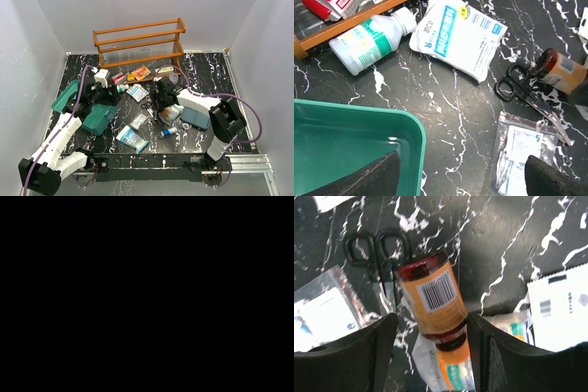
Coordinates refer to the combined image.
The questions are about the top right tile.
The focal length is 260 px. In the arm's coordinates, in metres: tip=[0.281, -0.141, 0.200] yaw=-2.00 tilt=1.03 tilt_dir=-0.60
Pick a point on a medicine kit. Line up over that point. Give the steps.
Medicine kit: pixel (325, 138)
Spot straight below the gripper: (424, 161)
Error right in the image ~ -0.118 m
Error up in the image ~ 0.025 m
Image right, in the arm's axes = (cos(yaw), sin(yaw)) = (cos(-2.00), sin(-2.00)) = (-0.416, -0.909)
Image up, in the arm's axes = (-sin(yaw), cos(yaw)) = (0.909, -0.416)
Move = error right * image right + error up * image up = -0.118 * (-0.416, -0.909) + 0.025 * (0.909, -0.416) = (0.072, 0.097) m
Goal = tip + move = (0.281, -0.141) + (0.072, 0.097) = (0.353, -0.044) m
Distance to move = sqrt(0.072**2 + 0.097**2) = 0.121 m
Lined up before the move (within 0.02 m)? 0.121 >= 0.02, so no
